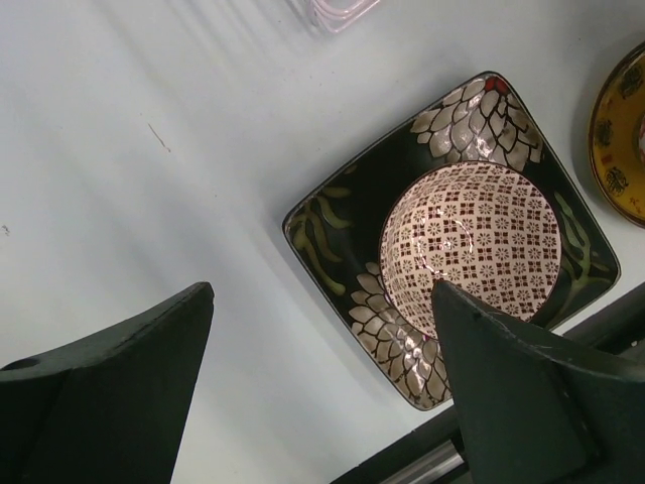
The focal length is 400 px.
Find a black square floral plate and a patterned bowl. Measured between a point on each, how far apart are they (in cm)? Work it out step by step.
Black square floral plate: pixel (480, 121), depth: about 28.4 cm
Patterned bowl: pixel (474, 224), depth: about 28.9 cm
Gap in the image plane: about 7.4 cm
Depth gap = 28.9 - 28.4 = 0.5 cm
Straight-line distance = sqrt(gap in the image plane^2 + depth gap^2) = sqrt(7.4^2 + 0.5^2) = 7.4 cm
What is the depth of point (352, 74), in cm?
29.1
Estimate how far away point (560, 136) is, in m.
0.302
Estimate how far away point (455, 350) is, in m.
0.122
